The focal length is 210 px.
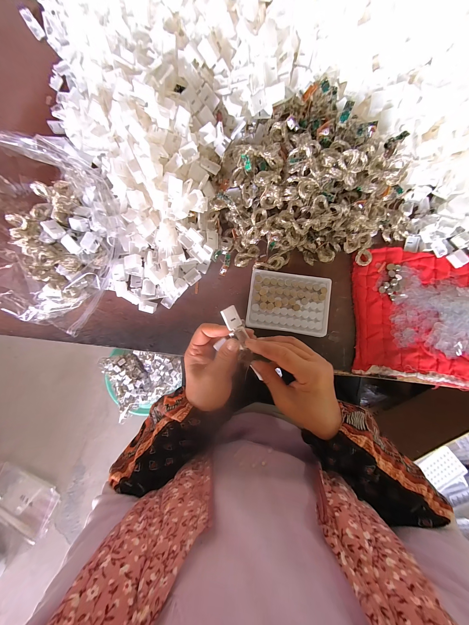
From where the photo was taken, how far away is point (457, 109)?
11.55 inches

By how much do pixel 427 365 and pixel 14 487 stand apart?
5.972 feet

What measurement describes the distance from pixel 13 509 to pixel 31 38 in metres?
1.821

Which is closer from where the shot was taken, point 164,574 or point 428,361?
point 164,574

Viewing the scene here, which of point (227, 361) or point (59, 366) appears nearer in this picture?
point (227, 361)

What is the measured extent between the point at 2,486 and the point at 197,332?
162.8cm

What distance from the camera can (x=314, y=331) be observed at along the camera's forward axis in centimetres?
34.2

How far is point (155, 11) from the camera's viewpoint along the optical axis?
0.290 metres

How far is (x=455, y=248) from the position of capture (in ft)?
1.167

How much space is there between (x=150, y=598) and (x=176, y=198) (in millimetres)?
407

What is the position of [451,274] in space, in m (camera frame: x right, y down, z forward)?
(0.367, -0.064, 0.355)

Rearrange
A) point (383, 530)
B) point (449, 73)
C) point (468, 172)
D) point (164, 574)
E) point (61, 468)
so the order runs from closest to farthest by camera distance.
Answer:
point (164, 574) → point (383, 530) → point (449, 73) → point (468, 172) → point (61, 468)

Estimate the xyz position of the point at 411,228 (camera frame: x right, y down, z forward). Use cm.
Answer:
(29.7, -14.1, 35.2)

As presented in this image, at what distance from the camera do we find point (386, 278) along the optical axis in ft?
1.172

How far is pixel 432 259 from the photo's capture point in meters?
0.359

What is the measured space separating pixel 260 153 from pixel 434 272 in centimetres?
34.6

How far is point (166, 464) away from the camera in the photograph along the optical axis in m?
0.279

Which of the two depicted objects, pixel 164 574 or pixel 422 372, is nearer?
pixel 164 574

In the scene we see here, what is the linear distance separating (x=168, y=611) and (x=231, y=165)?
488 millimetres

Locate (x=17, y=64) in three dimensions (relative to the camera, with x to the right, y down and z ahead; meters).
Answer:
(-0.437, -0.500, 0.424)

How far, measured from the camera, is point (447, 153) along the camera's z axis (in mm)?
319

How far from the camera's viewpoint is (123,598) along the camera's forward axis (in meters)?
0.155

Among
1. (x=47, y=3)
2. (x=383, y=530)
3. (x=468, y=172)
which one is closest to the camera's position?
(x=383, y=530)
